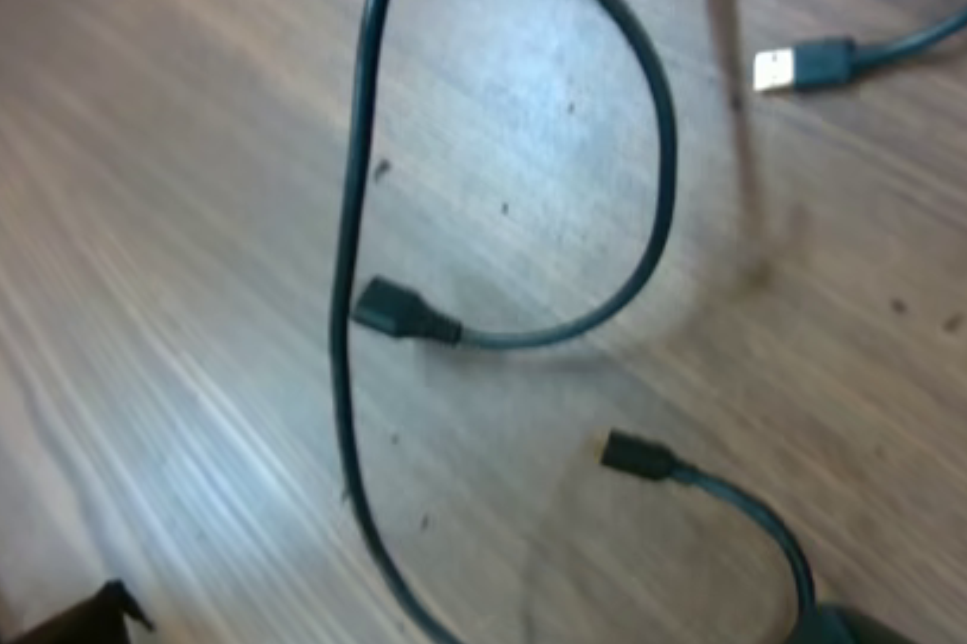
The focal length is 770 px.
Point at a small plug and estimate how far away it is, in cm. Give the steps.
Pixel: (393, 310)
Edges: (358, 296), (460, 336)
Apparent span = √((460 − 358)² + (336 − 296)²) = 110 px
True span ≈ 5.0 cm
Depth = focal length × true span ÷ apparent span = 770 × 5.0 ÷ 110 = 35.0 cm
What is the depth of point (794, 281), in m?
0.27
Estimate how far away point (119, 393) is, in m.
0.42
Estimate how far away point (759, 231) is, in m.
0.27
